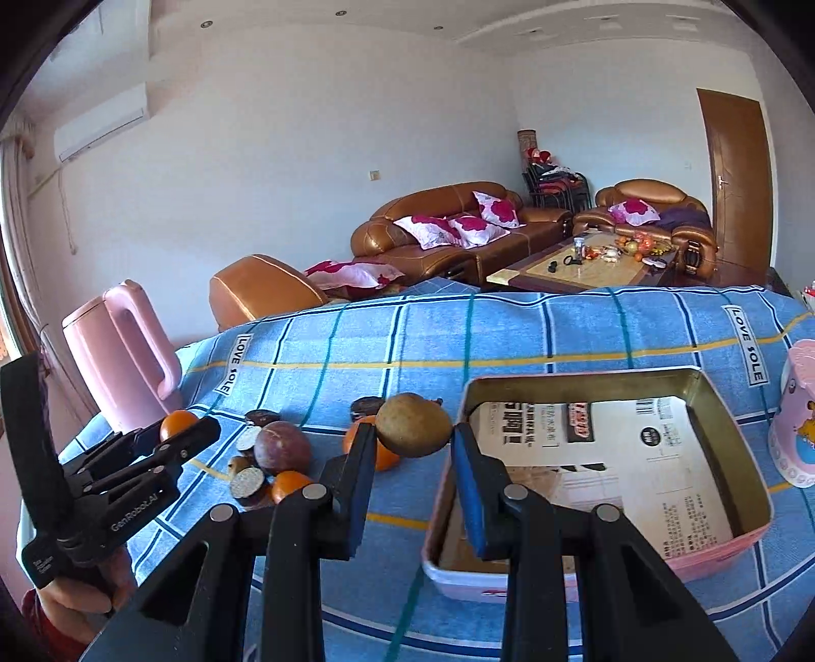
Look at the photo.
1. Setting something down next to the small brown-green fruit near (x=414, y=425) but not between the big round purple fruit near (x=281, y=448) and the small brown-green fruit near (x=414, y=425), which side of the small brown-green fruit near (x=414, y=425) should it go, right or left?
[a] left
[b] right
b
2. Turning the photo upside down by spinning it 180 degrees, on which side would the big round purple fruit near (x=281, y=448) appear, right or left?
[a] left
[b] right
b
